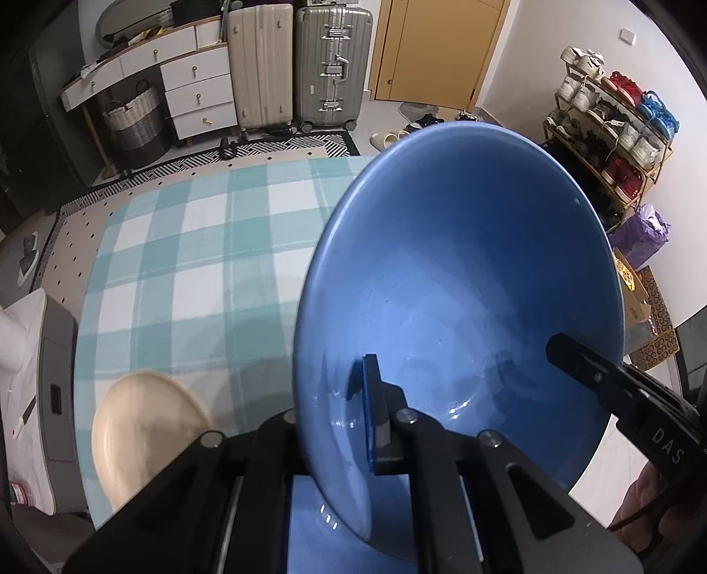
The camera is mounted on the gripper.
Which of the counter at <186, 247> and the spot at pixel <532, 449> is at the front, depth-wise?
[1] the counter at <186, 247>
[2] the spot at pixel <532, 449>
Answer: 2
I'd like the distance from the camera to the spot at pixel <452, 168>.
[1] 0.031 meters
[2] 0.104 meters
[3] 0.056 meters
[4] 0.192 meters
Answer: 2
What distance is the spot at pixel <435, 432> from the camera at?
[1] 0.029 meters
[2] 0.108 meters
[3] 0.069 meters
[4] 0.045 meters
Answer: 3
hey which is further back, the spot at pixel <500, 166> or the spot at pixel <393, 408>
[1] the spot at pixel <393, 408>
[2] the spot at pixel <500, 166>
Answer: 2
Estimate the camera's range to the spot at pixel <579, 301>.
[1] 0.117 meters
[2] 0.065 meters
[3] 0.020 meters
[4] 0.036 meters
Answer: 1
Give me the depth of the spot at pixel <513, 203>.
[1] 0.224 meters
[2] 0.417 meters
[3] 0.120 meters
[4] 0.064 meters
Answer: 3
